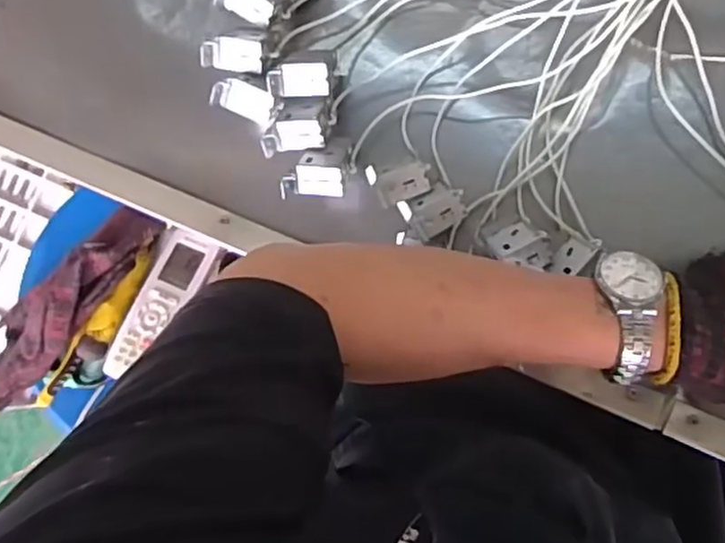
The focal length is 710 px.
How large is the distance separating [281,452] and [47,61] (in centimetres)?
45.7

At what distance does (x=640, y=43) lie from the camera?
49.3 cm

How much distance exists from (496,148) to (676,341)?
0.194m

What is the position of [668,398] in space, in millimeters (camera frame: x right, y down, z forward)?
(211, 88, 482)

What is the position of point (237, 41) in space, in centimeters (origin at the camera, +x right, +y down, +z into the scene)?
(-9.0, -16.7, 51.4)

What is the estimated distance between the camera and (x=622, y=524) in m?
0.485

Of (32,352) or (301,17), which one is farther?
(32,352)

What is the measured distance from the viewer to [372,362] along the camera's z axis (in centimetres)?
37.5

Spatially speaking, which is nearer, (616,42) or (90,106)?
(616,42)

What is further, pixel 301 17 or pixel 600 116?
pixel 301 17

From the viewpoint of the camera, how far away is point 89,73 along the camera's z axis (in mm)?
588

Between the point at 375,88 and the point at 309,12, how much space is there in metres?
0.088

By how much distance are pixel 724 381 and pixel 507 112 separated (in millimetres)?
238

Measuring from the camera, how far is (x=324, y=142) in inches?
19.88

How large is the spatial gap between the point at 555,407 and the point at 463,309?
0.808ft

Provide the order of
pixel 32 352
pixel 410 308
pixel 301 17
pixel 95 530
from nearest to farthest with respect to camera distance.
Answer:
pixel 95 530
pixel 410 308
pixel 301 17
pixel 32 352

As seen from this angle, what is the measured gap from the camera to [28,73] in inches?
23.20

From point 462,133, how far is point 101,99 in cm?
29.9

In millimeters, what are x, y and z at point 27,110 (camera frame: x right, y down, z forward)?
(-273, -131, 582)

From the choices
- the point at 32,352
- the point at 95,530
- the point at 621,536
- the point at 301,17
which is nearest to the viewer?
the point at 95,530

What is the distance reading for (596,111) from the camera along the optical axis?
1.670 feet

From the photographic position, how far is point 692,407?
478 millimetres

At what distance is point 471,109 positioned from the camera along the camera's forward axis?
1.710 feet
